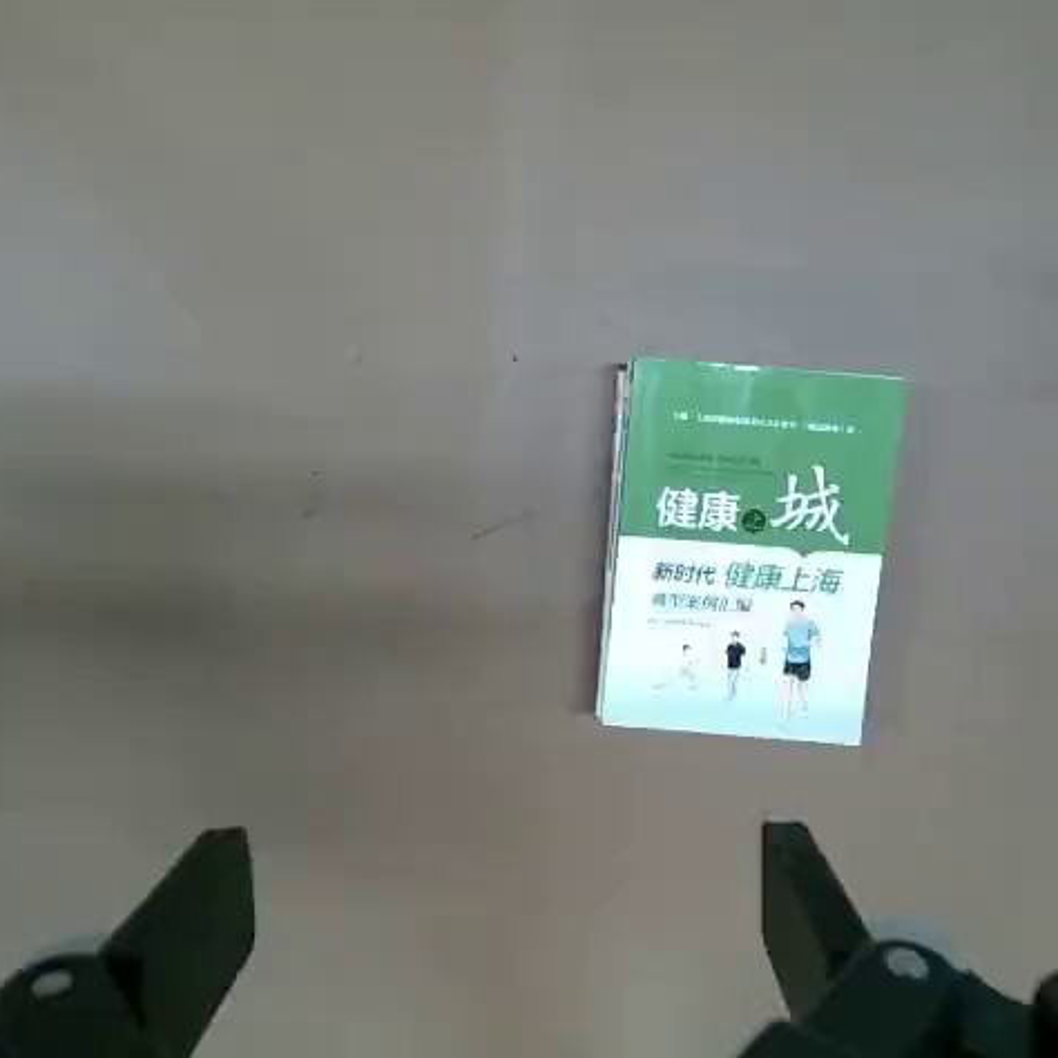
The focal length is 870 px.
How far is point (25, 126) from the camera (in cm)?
54.9
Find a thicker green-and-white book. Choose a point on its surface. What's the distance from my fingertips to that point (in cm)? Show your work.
Where the fingertips would meet: pixel (513, 829), depth ≈ 15.6 cm
Thicker green-and-white book: pixel (755, 550), depth ≈ 55.5 cm
Forward = object depth - fingertip depth = 55.5 - 15.6 = 39.9 cm
Right of the fingertips ≈ 13.3 cm
Down from the fingertips ≈ -3.9 cm
Straight-line distance = √(forward² + right² + down²) = √(39.9² + 13.3² + (-3.9)²) = 42.2 cm
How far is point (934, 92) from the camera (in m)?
0.558
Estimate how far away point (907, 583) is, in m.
0.600
